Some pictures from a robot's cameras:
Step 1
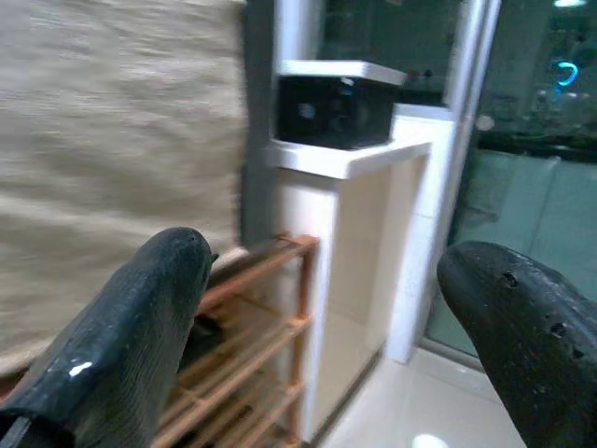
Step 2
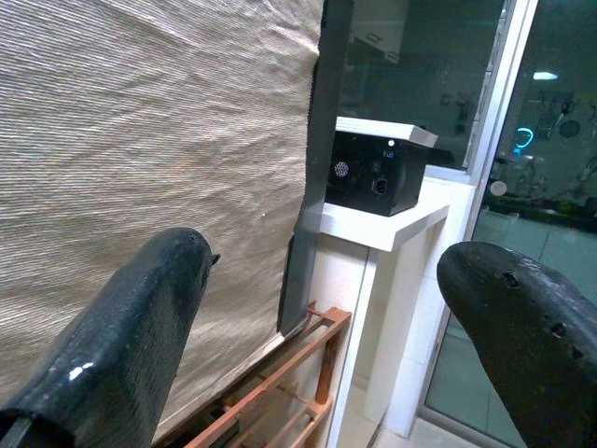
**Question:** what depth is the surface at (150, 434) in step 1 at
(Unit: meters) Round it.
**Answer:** About 0.07 m

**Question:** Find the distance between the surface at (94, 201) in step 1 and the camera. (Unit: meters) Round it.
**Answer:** About 0.34 m

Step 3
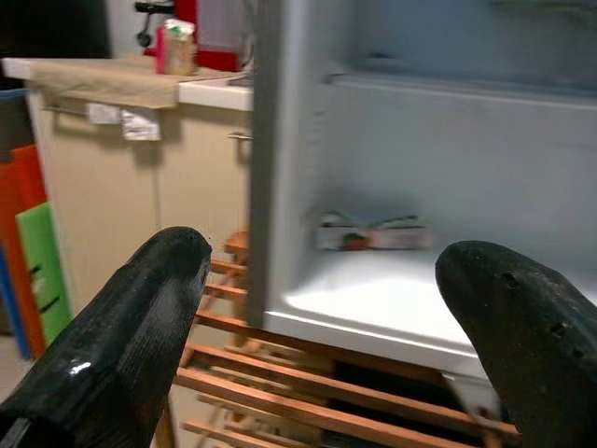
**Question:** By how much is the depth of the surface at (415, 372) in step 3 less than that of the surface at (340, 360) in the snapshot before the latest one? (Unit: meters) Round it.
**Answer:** 0.32 m

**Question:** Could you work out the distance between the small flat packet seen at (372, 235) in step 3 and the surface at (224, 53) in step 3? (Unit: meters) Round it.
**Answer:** About 0.86 m

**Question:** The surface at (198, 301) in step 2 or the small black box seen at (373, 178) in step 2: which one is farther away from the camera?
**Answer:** The small black box seen at (373, 178) in step 2

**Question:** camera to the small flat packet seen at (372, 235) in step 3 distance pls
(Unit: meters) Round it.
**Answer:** About 0.41 m

